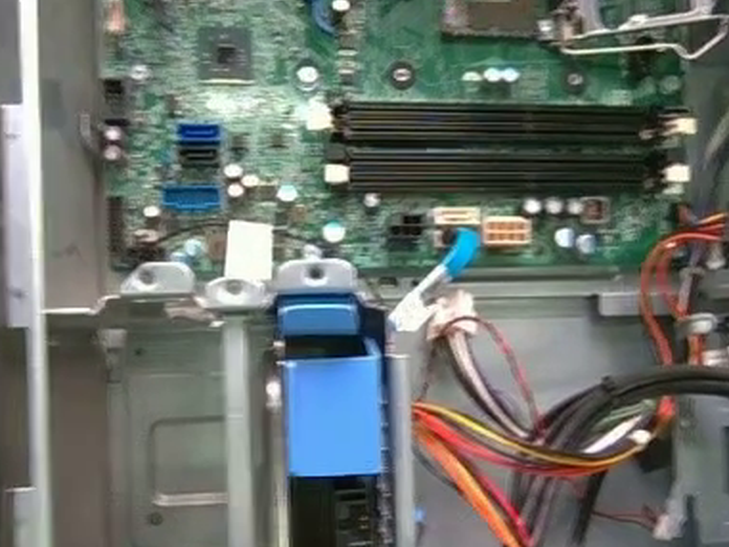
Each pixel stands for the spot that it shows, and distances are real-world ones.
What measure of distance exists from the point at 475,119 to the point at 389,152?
0.040 meters

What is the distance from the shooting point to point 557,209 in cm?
31.6

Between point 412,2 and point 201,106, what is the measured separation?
98 mm

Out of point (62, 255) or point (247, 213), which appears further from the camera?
point (247, 213)

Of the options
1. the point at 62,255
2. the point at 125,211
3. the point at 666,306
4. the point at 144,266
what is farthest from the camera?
the point at 666,306

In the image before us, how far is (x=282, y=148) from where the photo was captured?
0.315 m

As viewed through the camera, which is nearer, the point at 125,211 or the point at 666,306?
the point at 125,211

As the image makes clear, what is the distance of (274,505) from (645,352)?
0.723 ft

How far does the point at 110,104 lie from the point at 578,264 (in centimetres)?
20.3

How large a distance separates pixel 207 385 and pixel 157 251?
59mm

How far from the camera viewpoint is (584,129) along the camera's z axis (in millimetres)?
323

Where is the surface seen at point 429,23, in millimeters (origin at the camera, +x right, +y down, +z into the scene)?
(28, -105, 327)

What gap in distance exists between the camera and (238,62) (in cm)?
31.6

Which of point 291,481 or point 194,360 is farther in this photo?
point 194,360

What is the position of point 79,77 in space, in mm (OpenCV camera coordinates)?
(-103, -71, 284)

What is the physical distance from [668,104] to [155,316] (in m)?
0.243

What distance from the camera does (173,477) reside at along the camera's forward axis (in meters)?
0.313

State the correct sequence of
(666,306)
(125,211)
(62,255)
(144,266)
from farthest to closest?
(666,306)
(125,211)
(62,255)
(144,266)

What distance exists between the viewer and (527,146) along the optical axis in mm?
323

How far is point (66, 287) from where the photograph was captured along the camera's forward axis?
260mm

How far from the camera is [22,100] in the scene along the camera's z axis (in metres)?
0.157

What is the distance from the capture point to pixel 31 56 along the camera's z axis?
15.9 cm

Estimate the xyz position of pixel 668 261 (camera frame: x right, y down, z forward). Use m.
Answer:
(0.134, -0.005, 0.328)
